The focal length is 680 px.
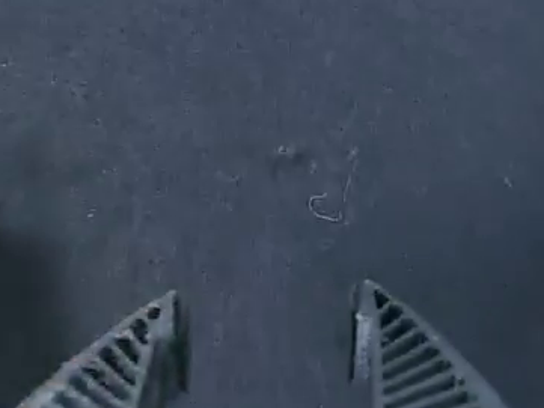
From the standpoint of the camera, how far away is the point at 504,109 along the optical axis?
21.8cm

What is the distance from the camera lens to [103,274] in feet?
0.673

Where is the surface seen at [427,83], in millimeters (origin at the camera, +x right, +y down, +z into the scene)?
(50, -39, 223)

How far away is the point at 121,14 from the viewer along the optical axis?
24.1cm

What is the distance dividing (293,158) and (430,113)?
46mm

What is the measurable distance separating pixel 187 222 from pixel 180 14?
0.077 metres

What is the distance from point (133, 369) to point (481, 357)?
11.6 centimetres

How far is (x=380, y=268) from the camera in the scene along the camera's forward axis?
0.201 m

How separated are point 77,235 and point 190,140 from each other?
0.047 meters

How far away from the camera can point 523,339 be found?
0.627 ft

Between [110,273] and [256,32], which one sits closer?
[110,273]

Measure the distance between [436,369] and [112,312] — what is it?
0.119 metres

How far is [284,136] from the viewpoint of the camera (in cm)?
21.9

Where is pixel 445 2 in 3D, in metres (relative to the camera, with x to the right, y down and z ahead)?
(0.058, -0.068, 0.234)

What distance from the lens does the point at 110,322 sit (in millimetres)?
199

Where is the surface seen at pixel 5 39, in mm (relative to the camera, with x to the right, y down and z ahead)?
(-93, -57, 240)

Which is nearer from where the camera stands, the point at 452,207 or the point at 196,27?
the point at 452,207

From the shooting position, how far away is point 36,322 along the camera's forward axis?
0.659 ft

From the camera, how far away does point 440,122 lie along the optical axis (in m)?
0.217

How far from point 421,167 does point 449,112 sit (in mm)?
21

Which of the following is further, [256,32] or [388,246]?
[256,32]
